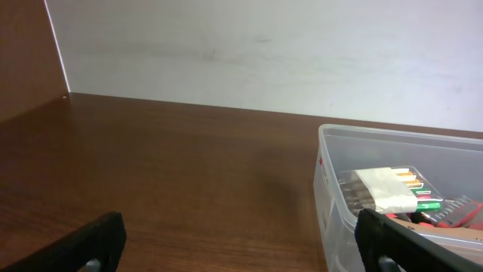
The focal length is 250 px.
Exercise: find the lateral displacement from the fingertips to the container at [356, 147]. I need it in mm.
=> Estimate: 165 millimeters right.
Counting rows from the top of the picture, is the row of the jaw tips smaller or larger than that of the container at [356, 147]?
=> The row number is larger for the jaw tips.
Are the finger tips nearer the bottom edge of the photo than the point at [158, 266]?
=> No.
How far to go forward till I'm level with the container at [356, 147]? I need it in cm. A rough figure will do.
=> Around 24 centimeters to go.
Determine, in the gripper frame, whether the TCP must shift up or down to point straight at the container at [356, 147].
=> Shift down.
